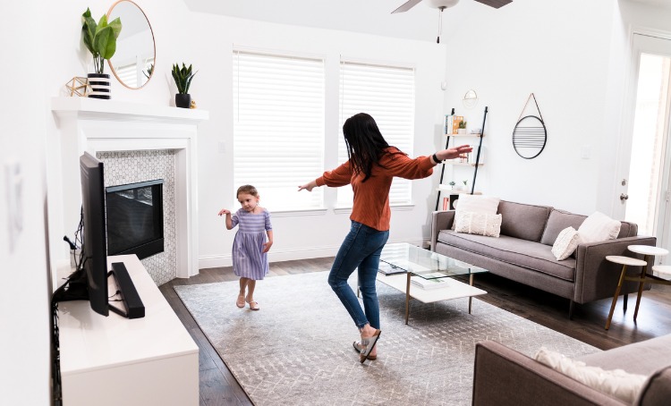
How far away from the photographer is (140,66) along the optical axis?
13.1 ft

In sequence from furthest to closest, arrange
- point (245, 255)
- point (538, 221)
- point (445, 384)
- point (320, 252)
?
point (320, 252) > point (538, 221) > point (245, 255) > point (445, 384)

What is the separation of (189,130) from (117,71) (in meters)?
0.94

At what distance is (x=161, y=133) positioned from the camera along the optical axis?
4172 millimetres

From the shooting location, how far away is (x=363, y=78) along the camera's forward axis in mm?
5816

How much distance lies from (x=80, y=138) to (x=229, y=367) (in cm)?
170

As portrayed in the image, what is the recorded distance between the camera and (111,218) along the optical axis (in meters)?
3.87

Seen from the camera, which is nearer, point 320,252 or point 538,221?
point 538,221

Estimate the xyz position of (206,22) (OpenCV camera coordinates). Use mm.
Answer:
(-1247, -1739, 4891)

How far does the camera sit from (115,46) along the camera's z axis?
11.5 ft

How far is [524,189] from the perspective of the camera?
533 cm

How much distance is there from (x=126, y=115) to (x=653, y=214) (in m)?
4.97

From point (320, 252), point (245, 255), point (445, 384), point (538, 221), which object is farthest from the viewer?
point (320, 252)

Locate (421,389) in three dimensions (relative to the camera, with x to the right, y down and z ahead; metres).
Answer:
(0.46, 0.99, 2.70)

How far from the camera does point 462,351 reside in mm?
3189

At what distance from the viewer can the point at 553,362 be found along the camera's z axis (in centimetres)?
165

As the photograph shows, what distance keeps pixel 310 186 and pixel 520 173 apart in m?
2.96

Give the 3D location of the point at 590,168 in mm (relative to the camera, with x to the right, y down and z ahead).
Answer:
(2343, -316, 4652)

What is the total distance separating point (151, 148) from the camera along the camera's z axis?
410 cm

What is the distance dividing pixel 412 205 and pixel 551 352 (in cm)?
464

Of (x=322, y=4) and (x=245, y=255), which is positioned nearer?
(x=245, y=255)

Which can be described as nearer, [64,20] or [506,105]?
[64,20]

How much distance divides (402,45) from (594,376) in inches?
197
